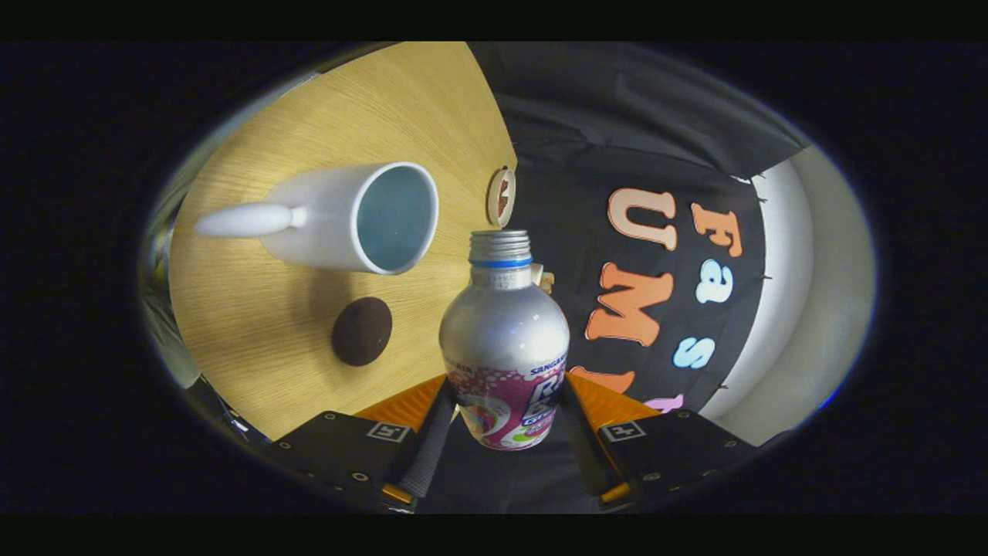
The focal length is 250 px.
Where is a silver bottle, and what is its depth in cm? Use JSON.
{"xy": [502, 329], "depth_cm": 10.2}
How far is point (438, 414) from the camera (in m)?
0.100
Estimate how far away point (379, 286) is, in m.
0.276
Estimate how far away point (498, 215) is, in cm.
68.3
